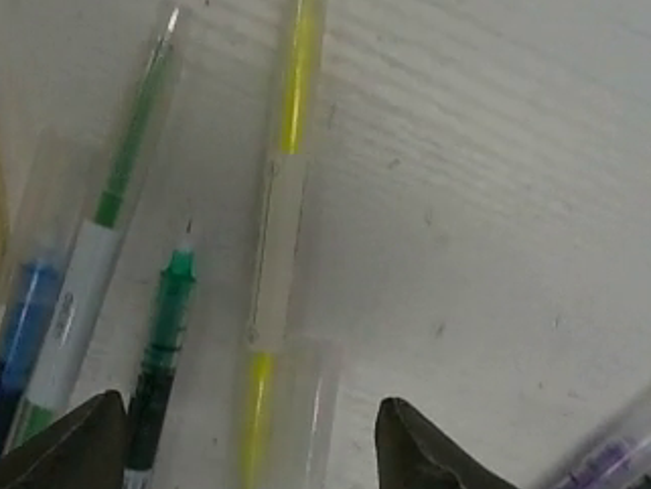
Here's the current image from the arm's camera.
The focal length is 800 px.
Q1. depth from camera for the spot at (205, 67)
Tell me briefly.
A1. Its depth is about 19.0 cm.

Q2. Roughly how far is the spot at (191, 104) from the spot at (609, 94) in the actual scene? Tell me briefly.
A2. About 10.1 cm, straight-line.

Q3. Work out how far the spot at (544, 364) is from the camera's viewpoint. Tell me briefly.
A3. Roughly 21.0 cm.

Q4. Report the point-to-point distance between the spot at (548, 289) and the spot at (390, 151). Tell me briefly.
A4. approx 5.4 cm

